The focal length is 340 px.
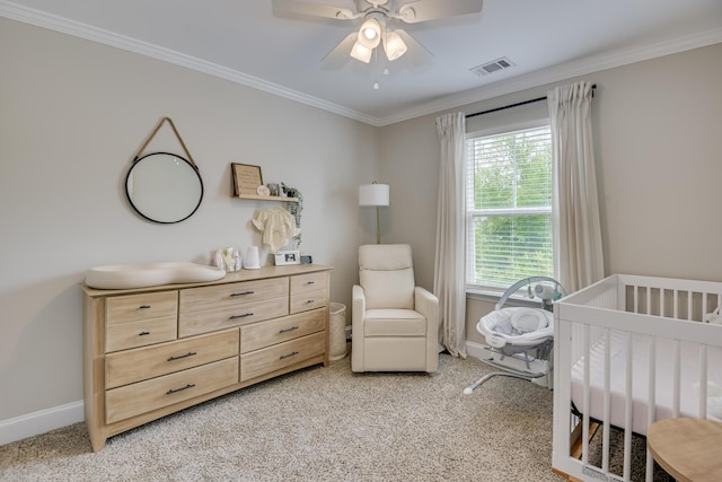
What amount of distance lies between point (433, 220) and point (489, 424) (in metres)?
2.02

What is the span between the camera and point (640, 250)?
2.46 meters

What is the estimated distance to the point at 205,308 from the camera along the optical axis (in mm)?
2268

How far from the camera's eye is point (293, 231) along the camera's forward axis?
3.19 metres

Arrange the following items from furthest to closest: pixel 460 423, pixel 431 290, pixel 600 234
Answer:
pixel 431 290 > pixel 600 234 > pixel 460 423

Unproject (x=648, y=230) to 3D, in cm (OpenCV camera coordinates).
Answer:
(204, -7, 243)

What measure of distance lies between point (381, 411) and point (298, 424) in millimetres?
553

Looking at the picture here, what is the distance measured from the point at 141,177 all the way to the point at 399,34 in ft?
6.41

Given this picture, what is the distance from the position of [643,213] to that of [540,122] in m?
1.05

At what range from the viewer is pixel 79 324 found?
7.21 ft

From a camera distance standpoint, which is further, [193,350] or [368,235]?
[368,235]

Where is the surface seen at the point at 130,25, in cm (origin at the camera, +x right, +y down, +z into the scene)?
(-146, -136, 215)

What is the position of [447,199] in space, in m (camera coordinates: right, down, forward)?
(0.85, -0.41, 3.36)

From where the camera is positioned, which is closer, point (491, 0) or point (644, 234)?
point (491, 0)

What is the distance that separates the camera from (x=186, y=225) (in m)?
2.62

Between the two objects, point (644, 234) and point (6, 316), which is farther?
point (644, 234)

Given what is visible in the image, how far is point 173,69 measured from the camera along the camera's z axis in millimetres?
2531

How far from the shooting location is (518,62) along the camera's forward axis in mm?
2645

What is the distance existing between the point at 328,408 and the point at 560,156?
2.57m

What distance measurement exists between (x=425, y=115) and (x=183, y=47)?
7.59 ft

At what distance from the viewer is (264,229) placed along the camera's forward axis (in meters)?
3.05

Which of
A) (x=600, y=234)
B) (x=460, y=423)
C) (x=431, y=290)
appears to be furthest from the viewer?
(x=431, y=290)

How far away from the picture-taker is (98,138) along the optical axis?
223cm
